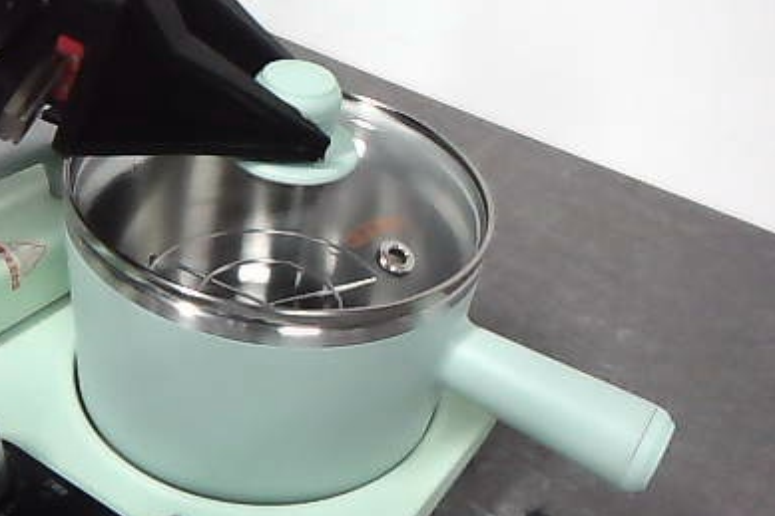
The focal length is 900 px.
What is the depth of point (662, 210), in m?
0.658
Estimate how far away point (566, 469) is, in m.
0.444
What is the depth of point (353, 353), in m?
0.289
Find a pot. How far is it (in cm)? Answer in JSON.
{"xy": [273, 331], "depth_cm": 27.7}
